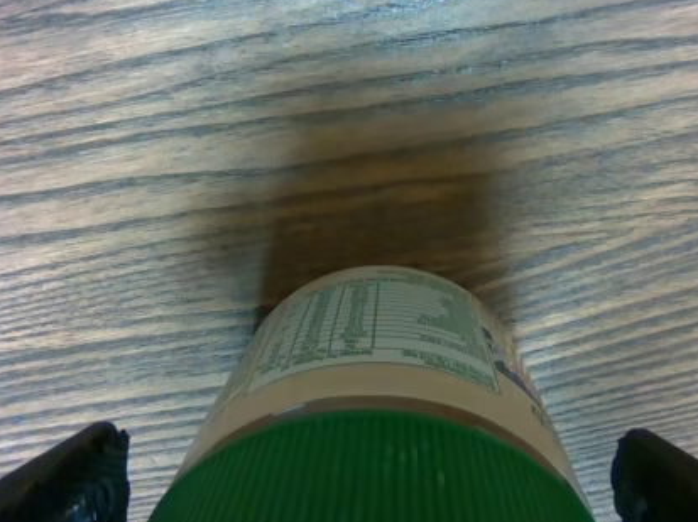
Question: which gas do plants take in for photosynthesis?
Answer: Carbon dioxide

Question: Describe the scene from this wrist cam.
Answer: A labelled container with a ridged green lid sits at the bottom centre, on a wood-grain surface. Its label has a printed table, and a dark shadow falls on the surface behind it. Black gripper tips show at the lower left and lower right edges.

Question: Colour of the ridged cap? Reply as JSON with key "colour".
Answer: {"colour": "green"}

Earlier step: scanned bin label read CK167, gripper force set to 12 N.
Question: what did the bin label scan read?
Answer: CK167

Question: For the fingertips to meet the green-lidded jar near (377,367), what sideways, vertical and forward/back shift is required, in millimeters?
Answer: 1 mm left / 24 mm up / 7 mm back

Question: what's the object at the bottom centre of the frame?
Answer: A jar with a screw lid

